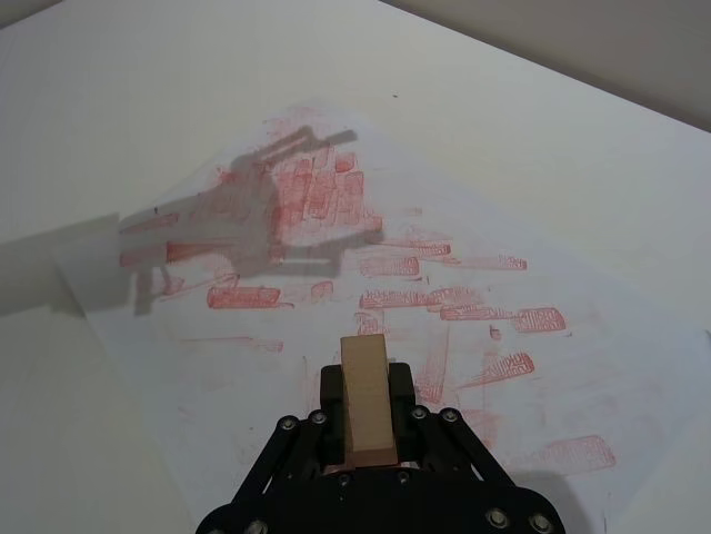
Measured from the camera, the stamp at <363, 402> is 0.153 m away.
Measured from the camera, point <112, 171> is 0.292 m away.
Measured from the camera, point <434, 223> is 0.221 m away.
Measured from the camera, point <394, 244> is 0.219 m away.
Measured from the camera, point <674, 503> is 0.150 m away.
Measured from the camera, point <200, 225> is 0.251 m away.
